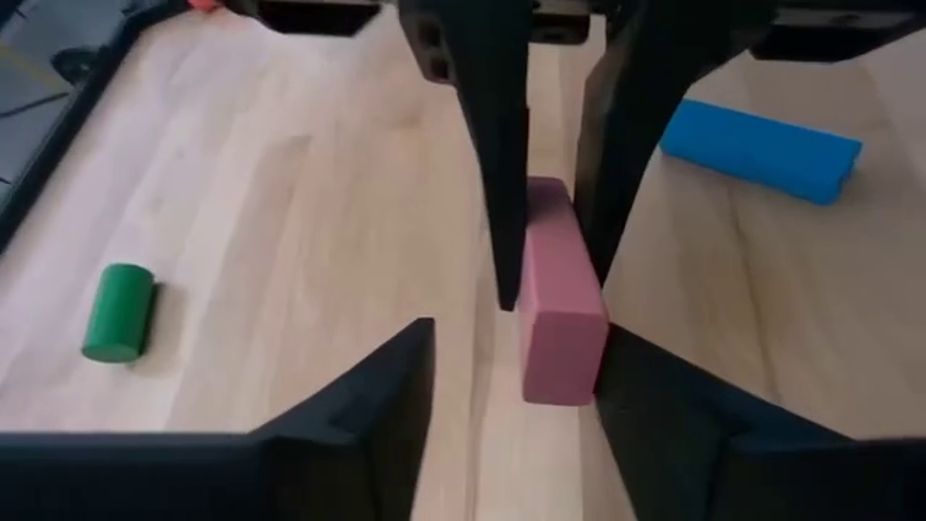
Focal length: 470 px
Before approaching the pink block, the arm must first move 1 centimeter to the right and 2 centimeters up.
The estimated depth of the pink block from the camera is 9 centimeters.
